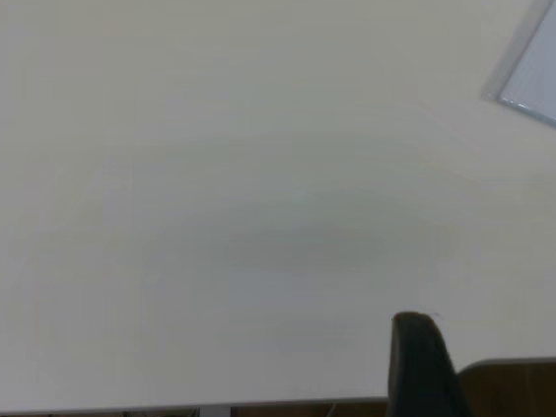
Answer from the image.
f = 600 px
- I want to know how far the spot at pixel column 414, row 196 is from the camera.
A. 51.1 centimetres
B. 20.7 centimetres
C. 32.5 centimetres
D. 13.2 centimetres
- A.
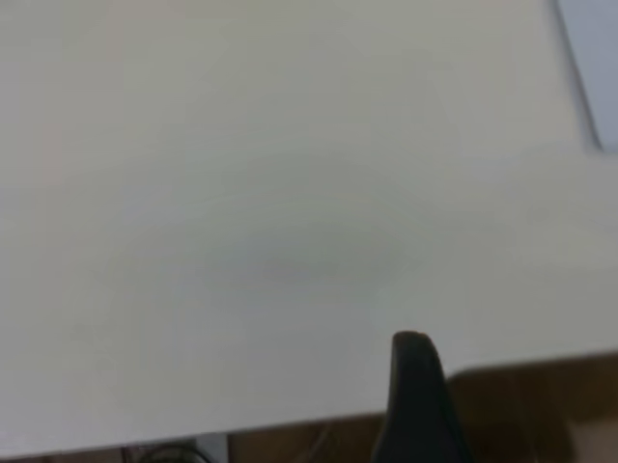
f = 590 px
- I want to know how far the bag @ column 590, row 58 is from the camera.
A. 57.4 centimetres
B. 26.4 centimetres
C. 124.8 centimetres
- A.
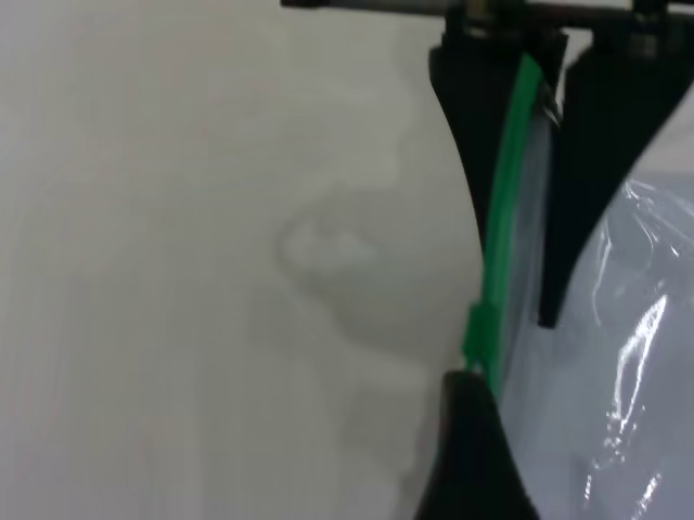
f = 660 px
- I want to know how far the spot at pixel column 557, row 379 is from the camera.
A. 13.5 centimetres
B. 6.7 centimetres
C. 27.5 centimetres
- C.
